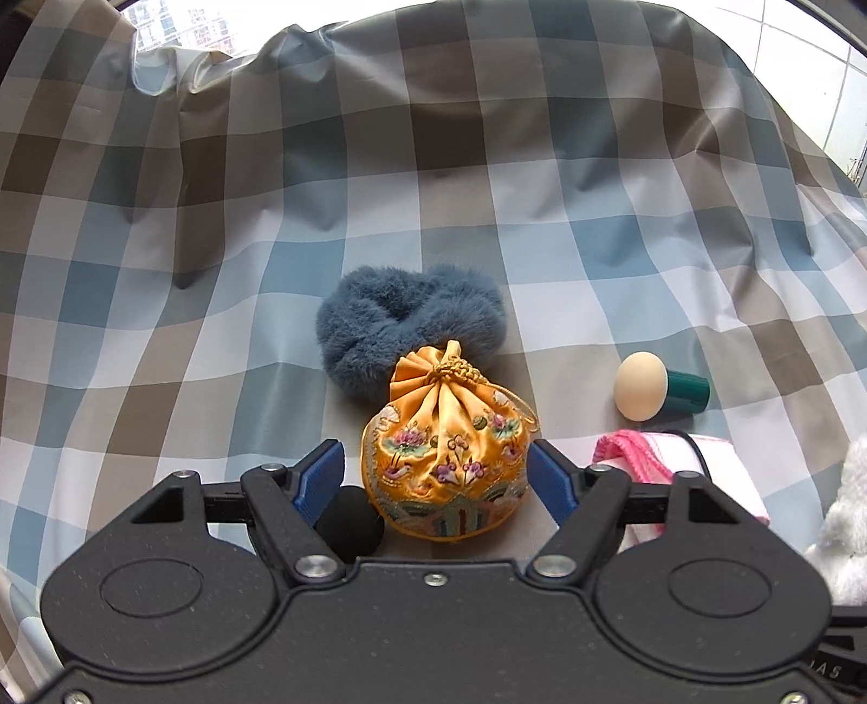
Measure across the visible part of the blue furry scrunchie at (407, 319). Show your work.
Physical size ≈ 10.6 cm
Edge pixels: (320, 352), (499, 291)
Size in the image = √((499 - 320)² + (352 - 291)²) = 189 px
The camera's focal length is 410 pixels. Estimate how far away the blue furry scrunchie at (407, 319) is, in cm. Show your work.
Distance from the camera = focal length · physical size / size in the image = 410 · 10.6 / 189 = 23.0 cm
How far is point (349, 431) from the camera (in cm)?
22.7
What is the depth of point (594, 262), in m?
0.30
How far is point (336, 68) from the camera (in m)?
0.29
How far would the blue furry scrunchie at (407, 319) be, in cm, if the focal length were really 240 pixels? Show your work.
Distance from the camera = focal length · physical size / size in the image = 240 · 10.6 / 189 = 13.5 cm
